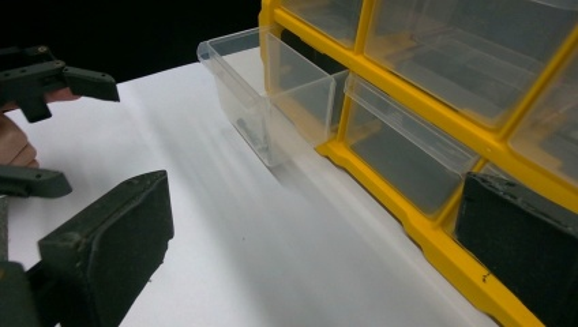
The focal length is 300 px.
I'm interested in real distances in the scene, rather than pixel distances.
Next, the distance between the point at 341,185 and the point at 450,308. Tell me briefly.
~135 mm
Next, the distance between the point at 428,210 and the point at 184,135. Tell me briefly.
~267 mm
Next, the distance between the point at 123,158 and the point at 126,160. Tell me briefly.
~5 mm
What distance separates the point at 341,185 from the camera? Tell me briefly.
298 mm from the camera.
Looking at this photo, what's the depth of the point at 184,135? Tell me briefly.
346 mm or so.
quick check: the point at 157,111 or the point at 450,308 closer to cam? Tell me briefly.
The point at 450,308 is closest.
